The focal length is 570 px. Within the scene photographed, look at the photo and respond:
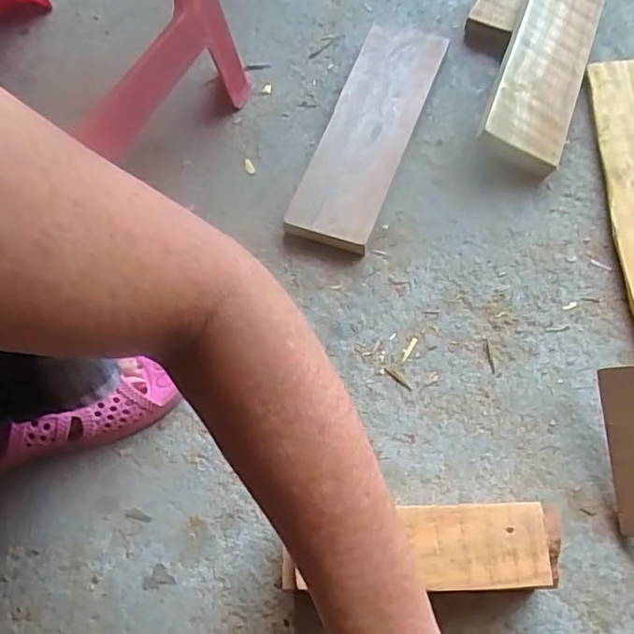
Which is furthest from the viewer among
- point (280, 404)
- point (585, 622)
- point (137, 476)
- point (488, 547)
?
point (137, 476)

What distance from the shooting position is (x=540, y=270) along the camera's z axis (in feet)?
1.732

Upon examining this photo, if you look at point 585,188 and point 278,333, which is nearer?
point 278,333

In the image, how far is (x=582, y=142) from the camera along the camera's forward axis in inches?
22.78

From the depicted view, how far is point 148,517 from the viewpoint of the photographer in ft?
1.489

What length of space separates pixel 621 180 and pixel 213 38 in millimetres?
411

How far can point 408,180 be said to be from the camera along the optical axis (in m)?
0.586

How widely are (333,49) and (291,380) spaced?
1.785 feet

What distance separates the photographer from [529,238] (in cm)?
54.1

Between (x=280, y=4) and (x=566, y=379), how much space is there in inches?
22.12

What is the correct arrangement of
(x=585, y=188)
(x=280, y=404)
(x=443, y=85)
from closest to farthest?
1. (x=280, y=404)
2. (x=585, y=188)
3. (x=443, y=85)

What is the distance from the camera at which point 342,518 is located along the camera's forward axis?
0.247 metres

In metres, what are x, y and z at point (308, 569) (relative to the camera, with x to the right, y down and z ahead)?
(-0.004, 0.113, 0.257)

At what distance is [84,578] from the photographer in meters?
0.439

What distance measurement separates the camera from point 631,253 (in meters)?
0.516

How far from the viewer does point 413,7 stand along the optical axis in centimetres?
69.2

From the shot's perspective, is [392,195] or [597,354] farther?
[392,195]

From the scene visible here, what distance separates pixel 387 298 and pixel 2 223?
1.278 feet

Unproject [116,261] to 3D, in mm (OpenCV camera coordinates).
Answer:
(-70, -19, 199)

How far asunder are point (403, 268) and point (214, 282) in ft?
1.085

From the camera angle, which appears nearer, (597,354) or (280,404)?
(280,404)

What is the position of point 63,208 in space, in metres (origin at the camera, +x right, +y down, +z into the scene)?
(-0.080, -0.034, 0.181)

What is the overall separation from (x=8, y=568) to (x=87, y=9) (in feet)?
2.170
